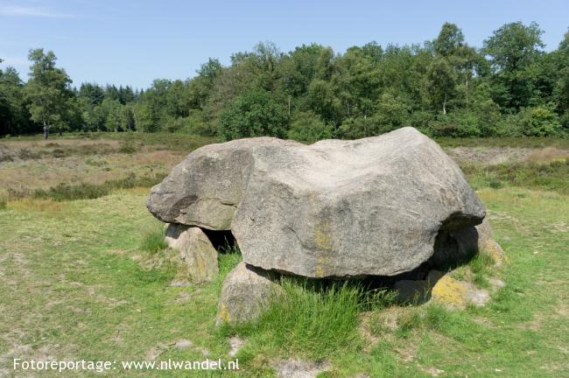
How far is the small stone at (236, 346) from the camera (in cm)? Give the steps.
Opposite edges: (234, 336), (234, 356)
True span ~ 31.3 cm
Span in the image = 356 - 336 = 20 px
Focal length ~ 450 px
Distance = focal length * true span / span in the image = 450 * 31.3 / 20 = 704.2 cm
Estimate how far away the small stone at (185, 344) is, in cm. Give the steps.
Opposite edges: (174, 346), (192, 342)
True span ~ 29.3 cm
Span in the image = sqrt((192 - 174)**2 + (346 - 342)**2) = 18 px
Distance = focal length * true span / span in the image = 450 * 29.3 / 18 = 732.5 cm
